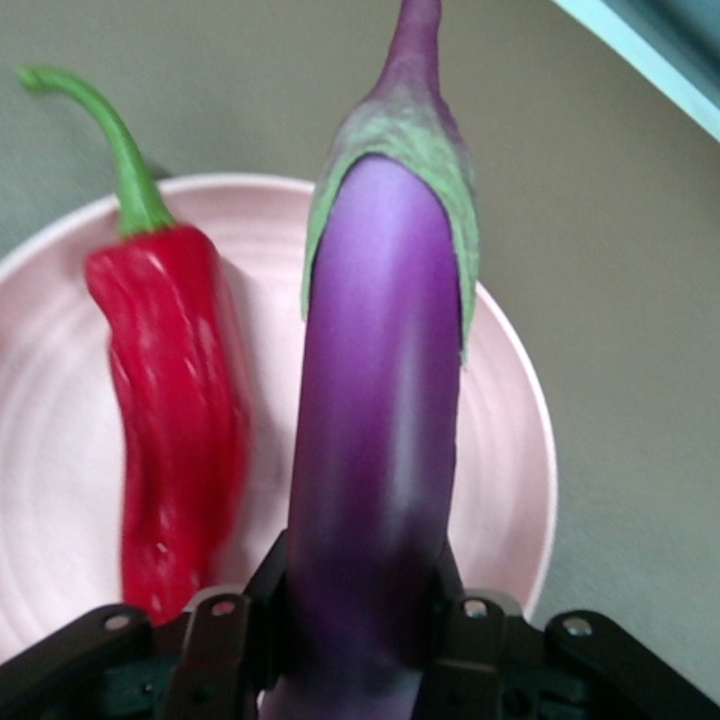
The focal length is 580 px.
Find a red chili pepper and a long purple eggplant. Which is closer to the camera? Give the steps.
Red chili pepper: at (176, 353), depth ≈ 16.1 cm
Long purple eggplant: at (392, 228), depth ≈ 10.6 cm
Comparison: 10.6 < 16.1
Answer: long purple eggplant
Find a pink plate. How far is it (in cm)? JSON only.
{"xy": [20, 449], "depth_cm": 18.1}
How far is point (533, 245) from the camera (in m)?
0.230
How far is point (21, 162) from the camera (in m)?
0.193
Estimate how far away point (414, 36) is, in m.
0.120
